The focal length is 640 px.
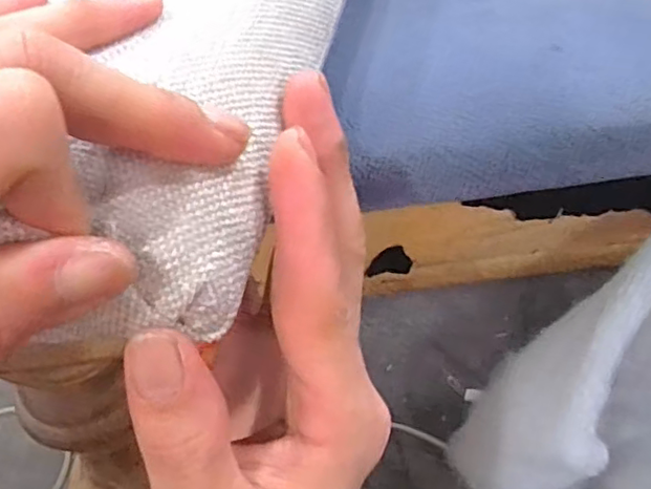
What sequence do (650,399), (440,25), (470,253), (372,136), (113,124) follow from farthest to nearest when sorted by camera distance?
(650,399) > (470,253) > (440,25) > (372,136) > (113,124)

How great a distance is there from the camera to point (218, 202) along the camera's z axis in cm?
15.8

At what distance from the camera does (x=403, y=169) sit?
25.0 cm

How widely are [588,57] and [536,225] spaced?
0.088 meters

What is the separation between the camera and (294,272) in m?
0.168

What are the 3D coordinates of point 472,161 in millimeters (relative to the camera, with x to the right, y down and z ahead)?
(56, -32, 256)

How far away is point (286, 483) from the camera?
178 mm

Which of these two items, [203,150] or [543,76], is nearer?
[203,150]

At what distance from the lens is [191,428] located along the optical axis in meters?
0.155

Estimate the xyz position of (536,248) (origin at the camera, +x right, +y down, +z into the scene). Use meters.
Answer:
(0.109, 0.002, 0.350)

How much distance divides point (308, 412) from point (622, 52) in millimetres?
211

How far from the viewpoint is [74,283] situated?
0.133 m

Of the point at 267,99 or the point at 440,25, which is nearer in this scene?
the point at 267,99

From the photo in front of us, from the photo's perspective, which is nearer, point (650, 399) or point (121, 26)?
point (121, 26)

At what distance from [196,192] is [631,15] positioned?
0.248 meters

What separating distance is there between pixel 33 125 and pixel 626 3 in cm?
29.6

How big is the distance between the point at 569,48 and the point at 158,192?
21.1 centimetres

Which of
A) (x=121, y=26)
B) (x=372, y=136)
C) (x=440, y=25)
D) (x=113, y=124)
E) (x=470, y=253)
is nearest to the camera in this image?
(x=113, y=124)

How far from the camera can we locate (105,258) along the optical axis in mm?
134

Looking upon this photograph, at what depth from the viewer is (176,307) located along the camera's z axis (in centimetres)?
15.1

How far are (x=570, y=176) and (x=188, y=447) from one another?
0.623 ft

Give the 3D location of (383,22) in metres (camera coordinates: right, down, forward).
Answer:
(0.026, -0.103, 0.302)

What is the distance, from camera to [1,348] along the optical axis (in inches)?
5.07
